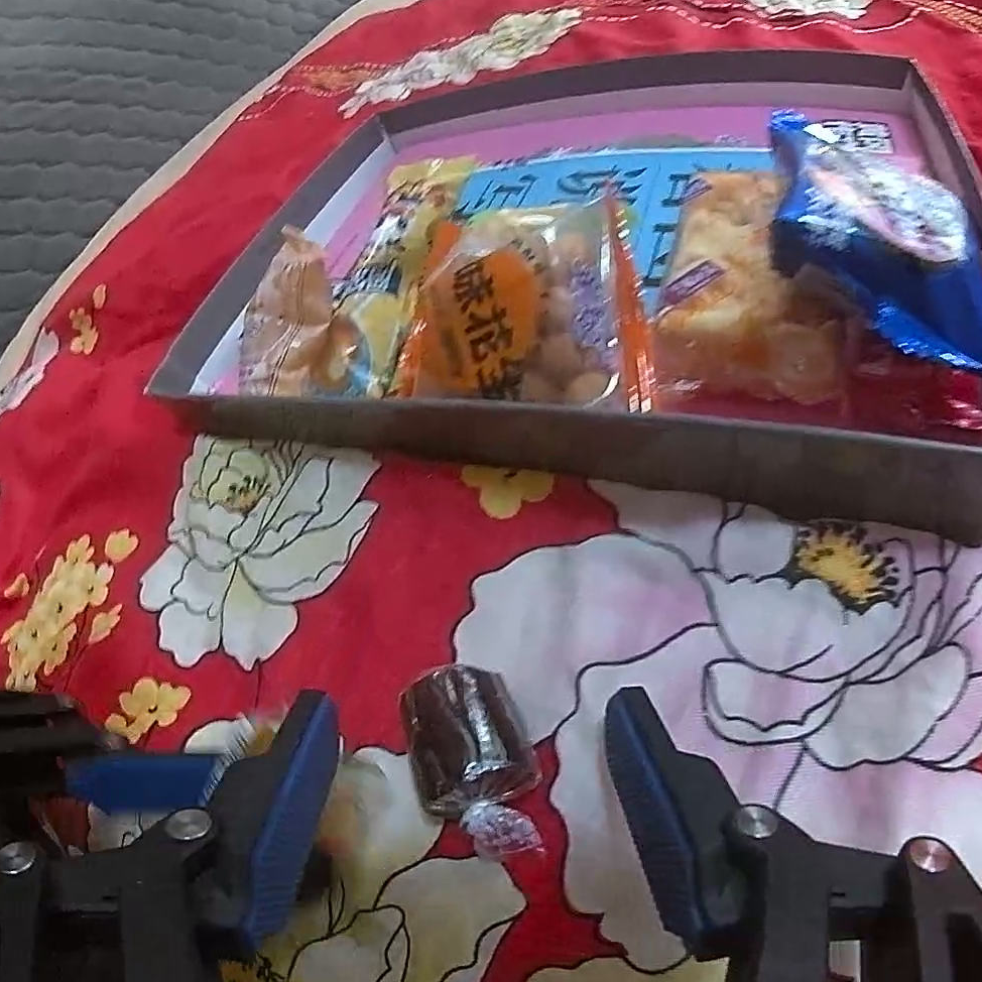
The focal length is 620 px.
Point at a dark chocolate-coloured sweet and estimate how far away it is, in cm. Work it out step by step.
Pixel: (462, 721)
Endpoints: (409, 756), (518, 716)
Size in pixels = sqrt((518 - 409)^2 + (756 - 716)^2) = 116 px
Actual size ≈ 2.5 cm
Depth = focal length * actual size / size in pixels = 620 * 2.5 / 116 = 13.4 cm
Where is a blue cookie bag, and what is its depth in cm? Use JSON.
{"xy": [887, 234], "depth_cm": 9.6}
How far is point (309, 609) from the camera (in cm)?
18.2
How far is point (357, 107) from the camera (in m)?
0.395
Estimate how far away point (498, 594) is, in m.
0.160
